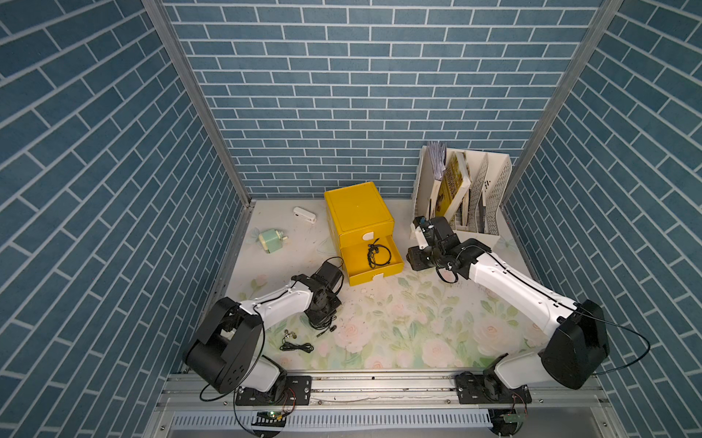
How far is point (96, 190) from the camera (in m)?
0.563
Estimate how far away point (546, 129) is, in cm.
98.6
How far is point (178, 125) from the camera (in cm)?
81.3
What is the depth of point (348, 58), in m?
0.820
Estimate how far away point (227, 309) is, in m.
0.462
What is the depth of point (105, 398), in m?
0.585
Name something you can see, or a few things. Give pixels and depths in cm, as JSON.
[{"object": "green manual pencil sharpener", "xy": [271, 241], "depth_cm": 100.2}, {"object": "white stapler", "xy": [310, 216], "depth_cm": 113.3}]
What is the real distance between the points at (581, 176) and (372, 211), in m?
0.649
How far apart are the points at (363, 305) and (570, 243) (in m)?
0.704
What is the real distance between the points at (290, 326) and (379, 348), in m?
0.293
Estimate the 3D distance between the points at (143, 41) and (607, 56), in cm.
123.5
